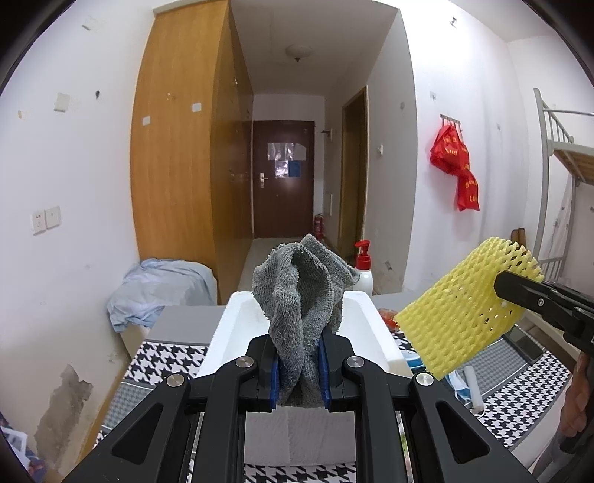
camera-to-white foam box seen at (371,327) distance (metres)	0.23
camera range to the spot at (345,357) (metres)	0.08
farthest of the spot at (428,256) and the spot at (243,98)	spot at (243,98)
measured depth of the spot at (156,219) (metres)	1.27
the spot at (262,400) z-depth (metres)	0.07
